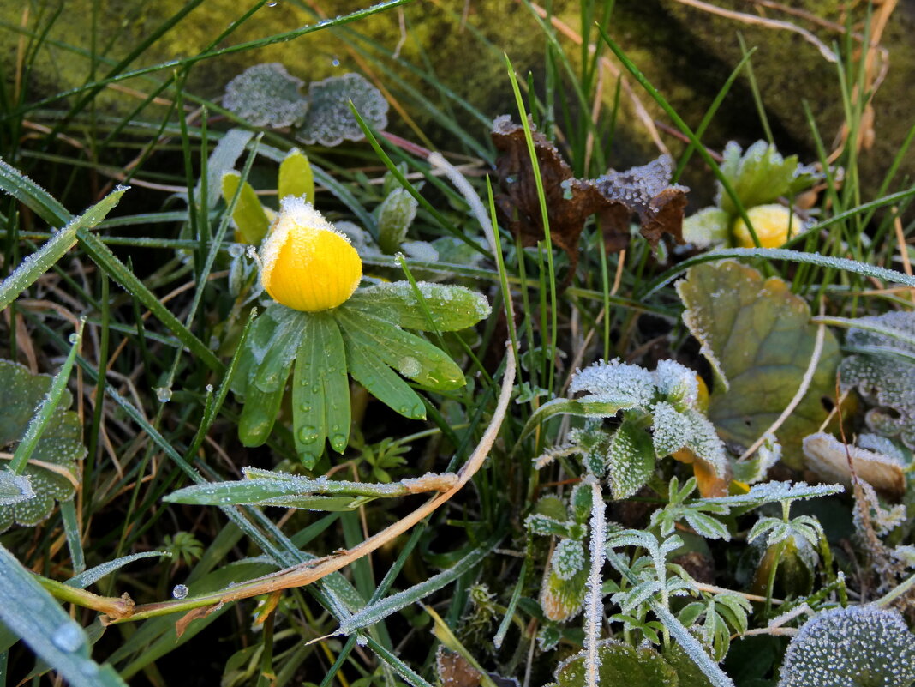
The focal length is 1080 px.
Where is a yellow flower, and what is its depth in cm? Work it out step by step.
Location: (307, 259)
Opposite edges: (280, 202), (332, 307)
Apparent span = sqrt((332 - 280)**2 + (307 - 202)**2) = 117 px
Real span ~ 2.2 cm
Distance = focal length * real span / apparent span = 1080 * 2.2 / 117 = 20.3 cm
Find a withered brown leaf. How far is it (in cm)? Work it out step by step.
Location: (580, 195)
Opposite edges: (496, 173), (681, 219)
Apparent span = sqrt((681 - 496)**2 + (219 - 173)**2) = 191 px
Real span ~ 4.0 cm
Distance = focal length * real span / apparent span = 1080 * 4.0 / 191 = 22.6 cm
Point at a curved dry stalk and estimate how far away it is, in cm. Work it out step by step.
Location: (345, 555)
Opposite edges: (104, 621), (510, 398)
Apparent span = sqrt((510 - 104)**2 + (621 - 398)**2) = 463 px
Real span ~ 8.0 cm
Distance = focal length * real span / apparent span = 1080 * 8.0 / 463 = 18.7 cm
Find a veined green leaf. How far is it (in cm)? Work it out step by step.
Location: (319, 390)
Opposite edges: (312, 466), (321, 313)
Apparent span = sqrt((321 - 312)**2 + (466 - 313)**2) = 153 px
Real span ~ 2.8 cm
Distance = focal length * real span / apparent span = 1080 * 2.8 / 153 = 19.8 cm
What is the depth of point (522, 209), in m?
0.233
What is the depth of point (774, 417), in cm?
23.8
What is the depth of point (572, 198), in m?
0.227
